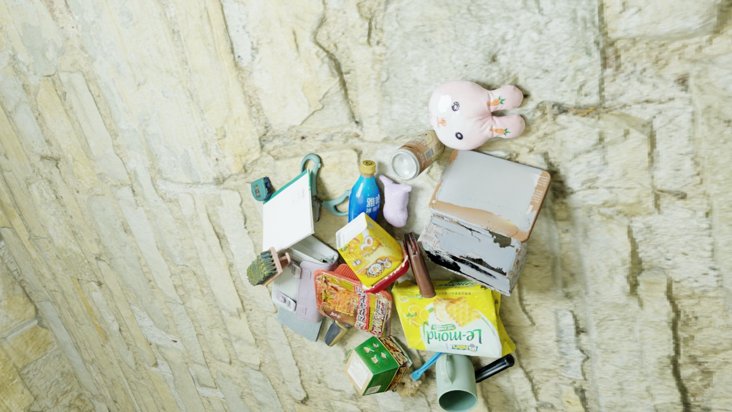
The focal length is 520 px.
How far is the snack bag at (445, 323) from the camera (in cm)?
108.1
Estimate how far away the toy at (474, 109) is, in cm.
87.9
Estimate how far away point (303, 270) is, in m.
1.211
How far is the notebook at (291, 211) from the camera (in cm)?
118.2
